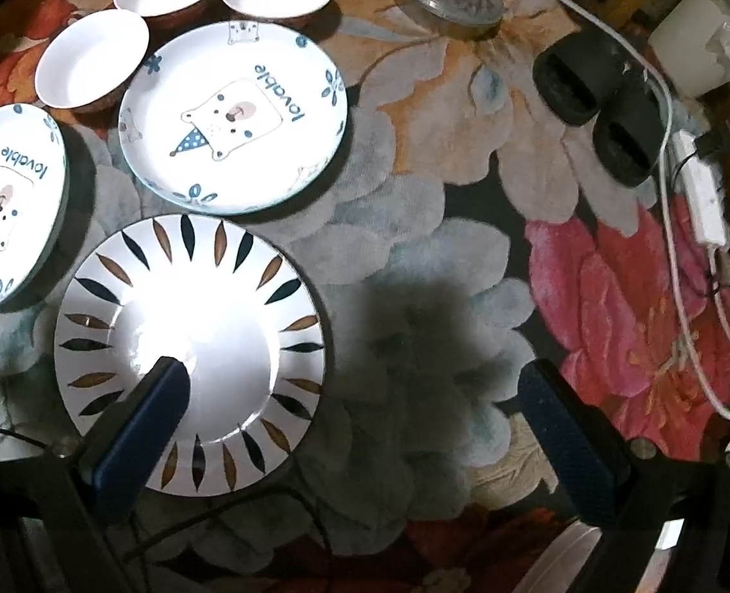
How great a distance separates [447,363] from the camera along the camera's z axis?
1.035 feet

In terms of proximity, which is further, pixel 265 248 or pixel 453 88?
pixel 453 88

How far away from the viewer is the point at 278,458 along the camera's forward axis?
250 millimetres

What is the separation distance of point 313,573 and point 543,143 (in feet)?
1.538

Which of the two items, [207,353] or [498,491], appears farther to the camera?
[498,491]

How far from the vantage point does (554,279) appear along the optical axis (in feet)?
1.153

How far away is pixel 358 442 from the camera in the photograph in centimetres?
29.0

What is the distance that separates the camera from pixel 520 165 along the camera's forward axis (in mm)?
360

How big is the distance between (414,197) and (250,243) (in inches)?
5.71

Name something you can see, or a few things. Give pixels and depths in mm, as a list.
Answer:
- leaf-pattern plate (191, 354): 269 mm

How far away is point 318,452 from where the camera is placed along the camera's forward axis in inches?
11.08

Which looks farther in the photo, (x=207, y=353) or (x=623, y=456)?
(x=207, y=353)

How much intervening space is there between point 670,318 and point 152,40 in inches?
26.76

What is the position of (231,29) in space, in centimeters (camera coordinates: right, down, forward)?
(-11.7, -23.3, 27.5)

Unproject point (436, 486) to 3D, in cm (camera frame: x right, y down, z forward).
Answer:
(6.0, 15.9, 29.8)

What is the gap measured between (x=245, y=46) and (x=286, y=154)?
0.118 metres

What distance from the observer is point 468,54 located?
367 millimetres

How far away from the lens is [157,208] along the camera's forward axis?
27.7cm
